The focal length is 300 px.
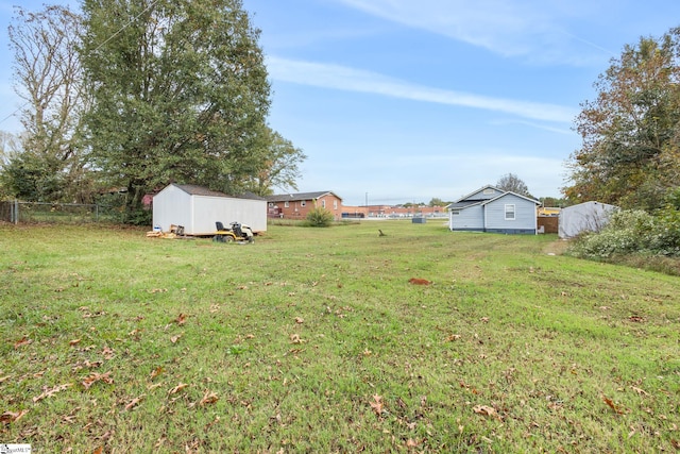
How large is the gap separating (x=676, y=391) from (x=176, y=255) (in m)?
10.2

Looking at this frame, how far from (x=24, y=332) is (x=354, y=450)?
157 inches

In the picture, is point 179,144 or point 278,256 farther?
point 179,144

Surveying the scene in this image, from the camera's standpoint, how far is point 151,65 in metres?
16.4

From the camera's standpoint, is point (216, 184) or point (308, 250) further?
point (216, 184)

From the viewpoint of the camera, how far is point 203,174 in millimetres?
17672

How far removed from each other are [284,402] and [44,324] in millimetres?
3351

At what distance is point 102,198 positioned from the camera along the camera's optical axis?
18344 mm

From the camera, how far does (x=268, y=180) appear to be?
3538cm

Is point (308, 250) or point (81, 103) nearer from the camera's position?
point (308, 250)

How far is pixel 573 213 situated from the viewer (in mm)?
17719

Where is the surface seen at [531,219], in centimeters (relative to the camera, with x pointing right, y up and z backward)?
(1449, 56, -2266)

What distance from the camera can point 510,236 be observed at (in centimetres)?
2014

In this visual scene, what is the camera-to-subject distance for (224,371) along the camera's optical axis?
2.86 metres

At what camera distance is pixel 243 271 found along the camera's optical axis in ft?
22.7

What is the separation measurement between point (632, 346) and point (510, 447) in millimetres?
2678

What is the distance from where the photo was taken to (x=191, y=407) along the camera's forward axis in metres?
2.38

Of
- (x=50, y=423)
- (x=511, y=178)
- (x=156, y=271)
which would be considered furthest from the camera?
(x=511, y=178)

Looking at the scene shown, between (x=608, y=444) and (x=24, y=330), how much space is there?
5693 mm

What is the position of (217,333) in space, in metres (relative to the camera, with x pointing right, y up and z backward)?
(-1.49, -1.29, -3.65)

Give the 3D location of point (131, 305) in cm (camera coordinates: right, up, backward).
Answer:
(-310, -117, -445)

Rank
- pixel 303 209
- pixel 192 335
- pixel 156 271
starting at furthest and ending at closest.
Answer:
1. pixel 303 209
2. pixel 156 271
3. pixel 192 335

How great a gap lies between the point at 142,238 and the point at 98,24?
36.2 feet
